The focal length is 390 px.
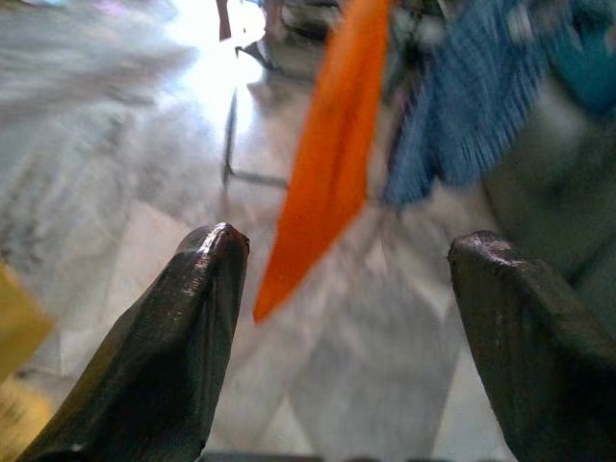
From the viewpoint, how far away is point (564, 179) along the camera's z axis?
0.968 m

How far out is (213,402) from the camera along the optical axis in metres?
0.078

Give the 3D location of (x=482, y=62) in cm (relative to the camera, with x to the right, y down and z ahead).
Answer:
(22.7, -21.4, 49.9)

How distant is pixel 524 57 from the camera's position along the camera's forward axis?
0.517 metres

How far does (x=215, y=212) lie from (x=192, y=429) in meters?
1.065

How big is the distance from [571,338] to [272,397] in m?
0.828

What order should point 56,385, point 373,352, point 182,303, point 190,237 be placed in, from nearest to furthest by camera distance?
point 182,303, point 190,237, point 56,385, point 373,352

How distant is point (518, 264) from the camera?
0.075 metres

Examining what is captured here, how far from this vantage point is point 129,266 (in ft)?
3.063

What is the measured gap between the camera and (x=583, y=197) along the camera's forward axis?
0.920 m

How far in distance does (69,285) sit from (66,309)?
0.197 feet

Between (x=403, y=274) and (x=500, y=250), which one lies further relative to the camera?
(x=403, y=274)

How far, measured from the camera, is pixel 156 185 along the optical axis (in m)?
1.130

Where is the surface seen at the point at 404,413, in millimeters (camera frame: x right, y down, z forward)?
(208, 400, 828)

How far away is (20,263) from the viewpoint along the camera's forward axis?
0.885 meters

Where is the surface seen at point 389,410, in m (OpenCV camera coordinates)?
(0.174, 0.393, 0.826)

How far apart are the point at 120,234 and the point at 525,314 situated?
1.056 meters

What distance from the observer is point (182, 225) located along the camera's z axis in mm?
1046

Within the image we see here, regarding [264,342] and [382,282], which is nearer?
[264,342]

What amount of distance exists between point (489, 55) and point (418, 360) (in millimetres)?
675

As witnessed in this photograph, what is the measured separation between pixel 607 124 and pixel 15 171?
59.35 inches

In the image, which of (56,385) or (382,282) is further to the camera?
(382,282)

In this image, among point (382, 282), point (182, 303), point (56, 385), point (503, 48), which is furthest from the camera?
point (382, 282)
